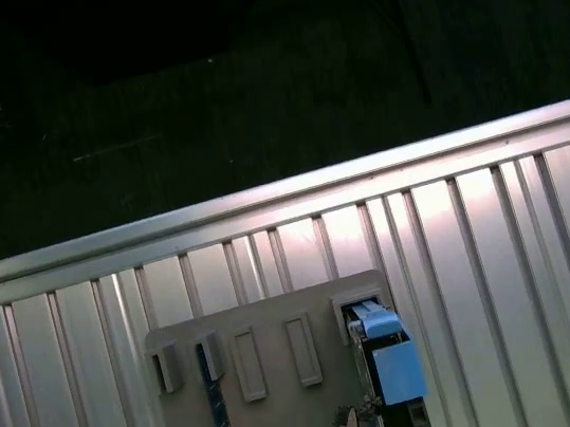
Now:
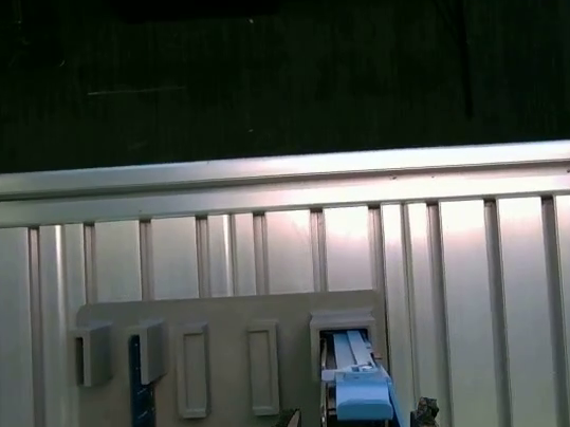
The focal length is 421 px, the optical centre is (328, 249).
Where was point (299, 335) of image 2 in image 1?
[326, 316]
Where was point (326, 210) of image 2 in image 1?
[324, 215]
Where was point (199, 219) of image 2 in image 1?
[225, 244]
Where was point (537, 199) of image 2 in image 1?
[487, 170]
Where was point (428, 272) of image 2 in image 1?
[415, 245]
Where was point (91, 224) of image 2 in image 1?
[140, 267]
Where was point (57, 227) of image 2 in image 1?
[113, 275]
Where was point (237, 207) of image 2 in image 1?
[253, 228]
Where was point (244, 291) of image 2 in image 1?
[273, 292]
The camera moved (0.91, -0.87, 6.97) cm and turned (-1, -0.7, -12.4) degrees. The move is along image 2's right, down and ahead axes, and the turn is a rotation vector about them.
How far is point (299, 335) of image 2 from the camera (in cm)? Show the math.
Same point in image 1: (326, 316)
Lens distortion: small
Without the rotation = (326, 316) rotated by (1, 0.7, 12.4) degrees = (318, 307)
Disparity in y = 307 − 335 = -28 px
Pixels from centre = 307 − 249 = 58 px
Depth = (focal length × move down − pixels from centre × move ahead) ÷ disparity = (421 × (-0.87) − 58 × 6.97) ÷ (-28) = (-366.27 − 404.26) ÷ (-28) = -770.53 ÷ (-28) = 27.5 cm
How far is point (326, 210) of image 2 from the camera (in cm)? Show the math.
Same point in image 1: (324, 215)
Lens distortion: small
Without the rotation = (324, 215) rotated by (1, 0.7, 12.4) degrees = (337, 208)
Disparity in x = 337 − 326 = 11 px
Pixels from centre = 337 − 328 = 9 px
Depth = (focal length × move right − pixels from centre × move ahead) ÷ disparity = (421 × 0.91 − 9 × 6.97) ÷ 11 = (383.11 − 62.73) ÷ 11 = 320.38 ÷ 11 = 29.1 cm
